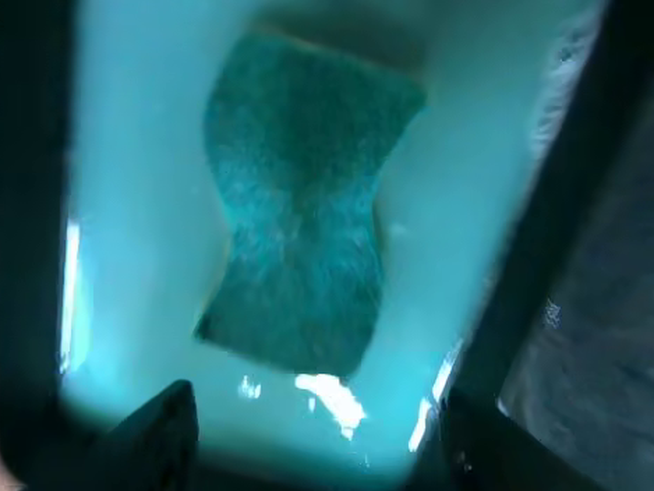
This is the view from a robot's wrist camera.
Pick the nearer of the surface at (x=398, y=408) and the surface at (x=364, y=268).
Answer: surface at (x=364, y=268)
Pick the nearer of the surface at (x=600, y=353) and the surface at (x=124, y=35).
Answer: surface at (x=124, y=35)
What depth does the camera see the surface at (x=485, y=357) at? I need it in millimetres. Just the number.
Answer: 194
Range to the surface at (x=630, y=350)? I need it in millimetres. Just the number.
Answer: 192
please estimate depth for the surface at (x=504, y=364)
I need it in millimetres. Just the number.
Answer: 195
